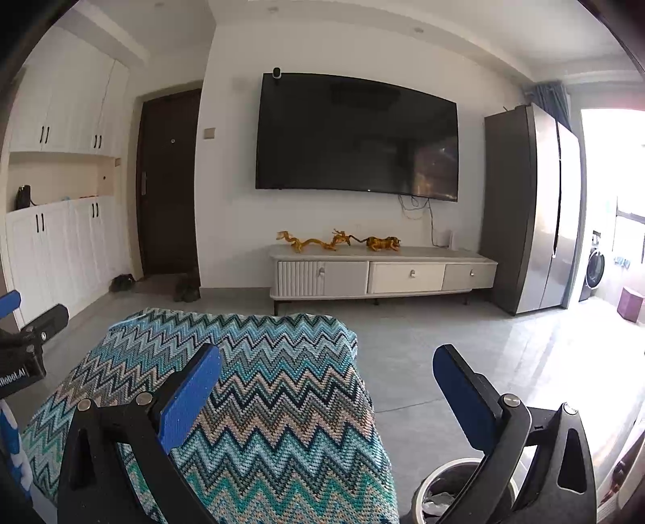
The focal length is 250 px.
Tell me how far into the scene the teal zigzag knitted cloth located at column 262, row 395 sits, measured from the camera. Reply in plain English.
The picture puts the teal zigzag knitted cloth located at column 262, row 395 at a depth of 0.36 meters.
Tell me how far into the scene the point at column 476, row 250 sits, measured from the camera. Reply in plain English.
The picture puts the point at column 476, row 250 at a depth of 2.05 meters.
Tell me how far into the scene the point at column 480, row 92 sits, measured from the camera. Reply in plain English.
The picture puts the point at column 480, row 92 at a depth of 1.54 meters.
Tell me how far into the scene the point at column 287, row 200 sits, measured from the camera. Reply in plain English.
The picture puts the point at column 287, row 200 at a depth of 1.67 meters.
